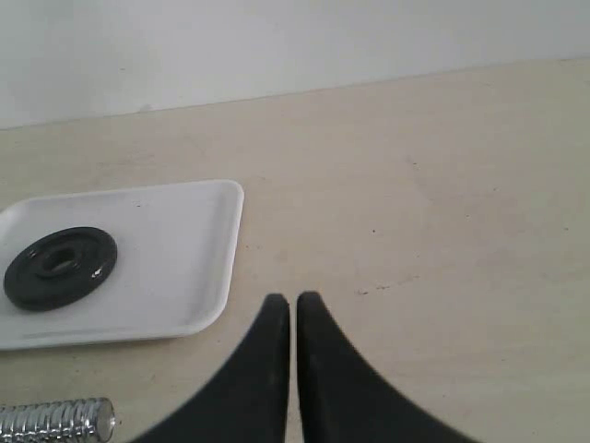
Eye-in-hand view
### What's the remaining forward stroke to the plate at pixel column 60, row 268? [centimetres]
25.9 centimetres

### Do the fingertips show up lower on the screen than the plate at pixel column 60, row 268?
yes

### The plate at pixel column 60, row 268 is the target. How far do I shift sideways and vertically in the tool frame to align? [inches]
left: 8.0 inches, down: 4.8 inches

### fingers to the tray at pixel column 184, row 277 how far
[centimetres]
27.5 centimetres

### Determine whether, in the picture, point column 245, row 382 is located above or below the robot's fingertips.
below

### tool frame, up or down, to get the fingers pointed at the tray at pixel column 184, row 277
down

